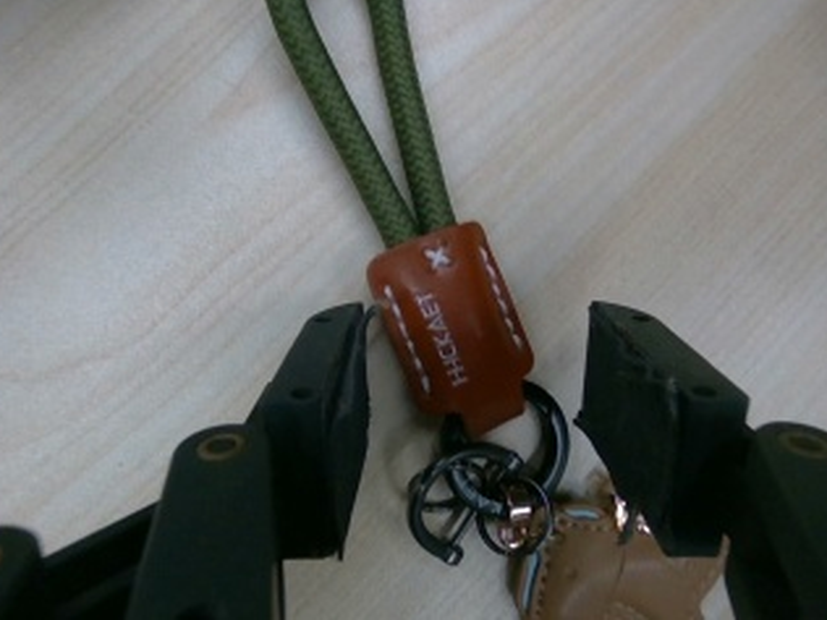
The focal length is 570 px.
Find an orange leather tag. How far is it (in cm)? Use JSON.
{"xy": [438, 286], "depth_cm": 10.3}
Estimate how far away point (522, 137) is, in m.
0.119
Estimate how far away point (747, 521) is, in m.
0.065
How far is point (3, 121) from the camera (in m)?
0.107
